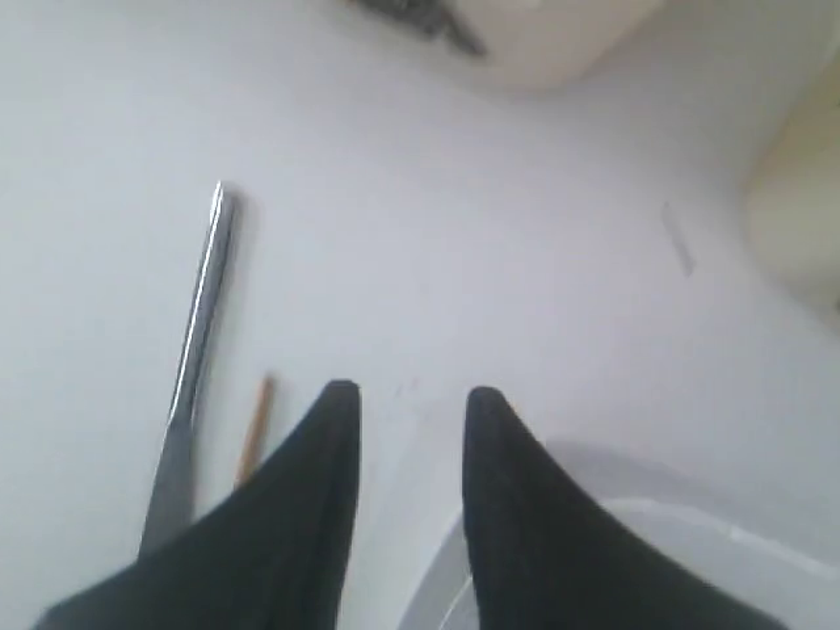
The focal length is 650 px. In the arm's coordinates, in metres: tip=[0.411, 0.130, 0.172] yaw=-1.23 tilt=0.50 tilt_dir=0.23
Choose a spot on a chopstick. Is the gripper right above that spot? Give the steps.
Chopstick: at (260, 412)
Going straight down, the gripper lands at: (385, 411)
Offset right in the picture ≈ -0.055 m
Offset up in the picture ≈ -0.001 m
Picture right, in the arm's axes = (cos(yaw), sin(yaw)) = (cos(-1.23), sin(-1.23)) = (0.334, -0.942)
Picture up, in the arm's axes = (-sin(yaw), cos(yaw)) = (0.942, 0.334)
Move = offset right × picture right + offset up × picture up = -0.055 × (0.334, -0.942) + (-0.001) × (0.942, 0.334) = (-0.019, 0.051) m
Goal = tip + move = (0.411, 0.130) + (-0.019, 0.051) = (0.392, 0.181) m
Length of the move = √((-0.019)² + 0.051²) = 0.054 m
Lined up (within 0.02 m)? 0.054 ≥ 0.02, so no
